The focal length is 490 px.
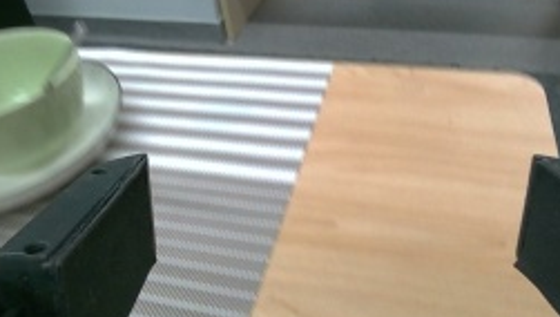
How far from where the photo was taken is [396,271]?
0.884ft

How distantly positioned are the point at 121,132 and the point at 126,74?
0.088 metres

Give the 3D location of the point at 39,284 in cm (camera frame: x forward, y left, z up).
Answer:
(6.2, 3.0, -1.6)

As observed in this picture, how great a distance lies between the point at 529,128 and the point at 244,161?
8.16 inches

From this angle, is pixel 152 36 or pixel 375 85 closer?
pixel 375 85

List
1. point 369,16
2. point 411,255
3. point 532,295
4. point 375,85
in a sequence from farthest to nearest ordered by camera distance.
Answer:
point 369,16, point 375,85, point 411,255, point 532,295

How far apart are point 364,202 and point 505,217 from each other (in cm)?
8.4

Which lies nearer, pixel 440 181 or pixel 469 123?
pixel 440 181

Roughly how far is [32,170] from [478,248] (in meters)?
0.303

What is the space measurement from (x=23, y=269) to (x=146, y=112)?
1.184 ft

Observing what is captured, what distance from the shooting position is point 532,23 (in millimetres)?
1545

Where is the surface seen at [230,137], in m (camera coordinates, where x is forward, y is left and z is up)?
(0.372, 0.037, 0.016)

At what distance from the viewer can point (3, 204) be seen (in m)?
0.313

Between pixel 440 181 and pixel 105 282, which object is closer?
pixel 105 282

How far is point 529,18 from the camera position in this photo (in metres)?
1.569

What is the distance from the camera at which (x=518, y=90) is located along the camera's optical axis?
37.6 centimetres

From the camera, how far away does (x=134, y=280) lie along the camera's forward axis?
0.086 m

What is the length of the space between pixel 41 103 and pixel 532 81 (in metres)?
0.364

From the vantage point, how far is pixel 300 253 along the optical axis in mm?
287

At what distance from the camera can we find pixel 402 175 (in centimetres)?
32.3

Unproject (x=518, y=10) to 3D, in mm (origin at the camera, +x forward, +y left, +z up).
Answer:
(1615, -815, 506)

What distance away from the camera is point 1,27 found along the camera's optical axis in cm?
152.4

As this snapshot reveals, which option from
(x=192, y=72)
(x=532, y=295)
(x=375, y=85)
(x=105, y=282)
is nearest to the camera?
(x=105, y=282)
